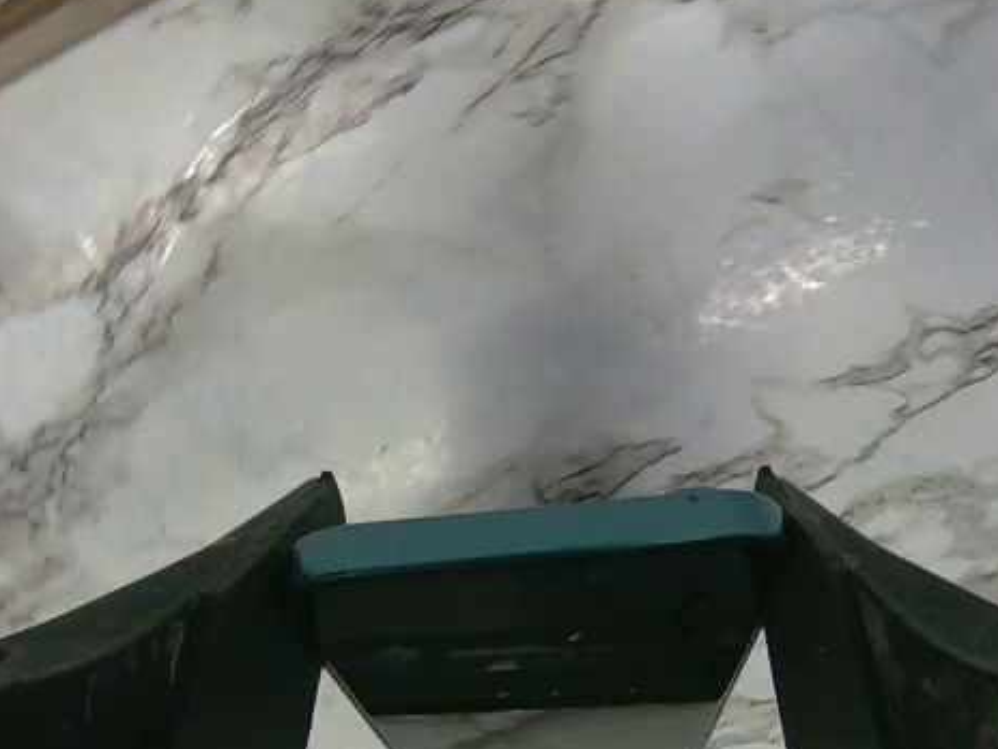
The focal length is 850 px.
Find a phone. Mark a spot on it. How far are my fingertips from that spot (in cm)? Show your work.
Where the fingertips would meet: at (549, 501), depth: about 14.9 cm
Phone: at (543, 648), depth: about 12.2 cm
Ahead = object depth - fingertip depth = 12.2 - 14.9 = -2.7 cm
Right of the fingertips: about 0.0 cm
Down from the fingertips: about 1.8 cm
Straight-line distance = sqrt(ahead^2 + right^2 + down^2) = sqrt((-2.7)^2 + 0.0^2 + 1.8^2) = 3.2 cm
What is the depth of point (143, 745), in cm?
8.1
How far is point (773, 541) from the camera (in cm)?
11.0
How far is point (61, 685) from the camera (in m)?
0.070
